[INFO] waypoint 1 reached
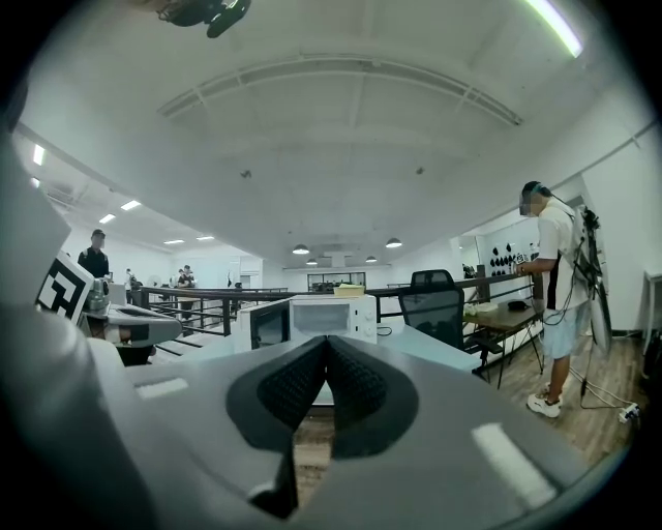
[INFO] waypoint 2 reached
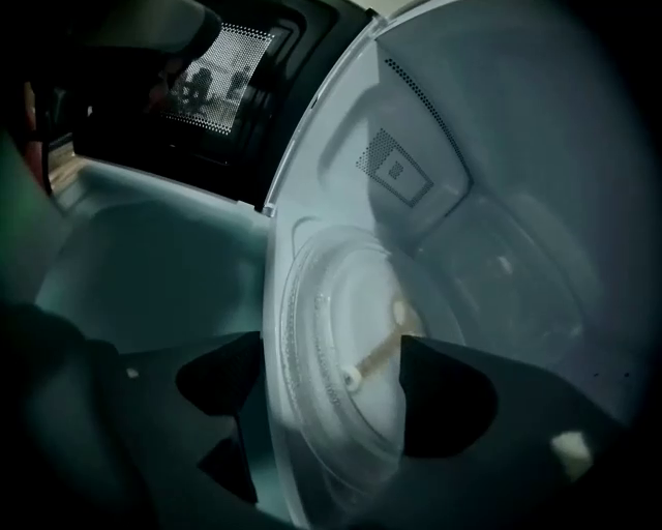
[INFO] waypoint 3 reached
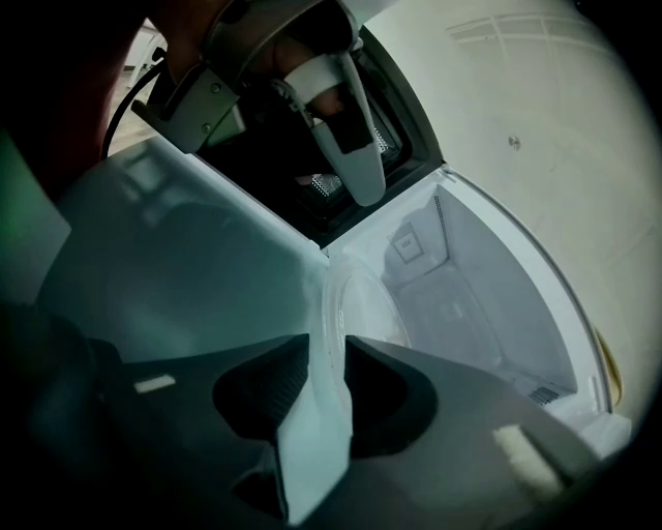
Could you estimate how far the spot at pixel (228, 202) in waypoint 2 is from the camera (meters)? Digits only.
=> 0.17
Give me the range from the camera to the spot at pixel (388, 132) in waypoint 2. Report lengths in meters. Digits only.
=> 0.15
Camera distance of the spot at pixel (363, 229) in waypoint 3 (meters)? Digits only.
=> 0.25
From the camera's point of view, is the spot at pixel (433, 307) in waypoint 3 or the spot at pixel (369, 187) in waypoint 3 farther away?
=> spot at pixel (433, 307) in waypoint 3
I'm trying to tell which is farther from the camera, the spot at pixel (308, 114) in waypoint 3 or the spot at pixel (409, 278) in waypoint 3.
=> spot at pixel (409, 278) in waypoint 3
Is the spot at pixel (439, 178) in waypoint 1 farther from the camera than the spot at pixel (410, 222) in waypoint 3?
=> yes
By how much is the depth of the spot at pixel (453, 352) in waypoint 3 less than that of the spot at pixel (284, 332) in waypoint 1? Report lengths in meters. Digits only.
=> 0.42
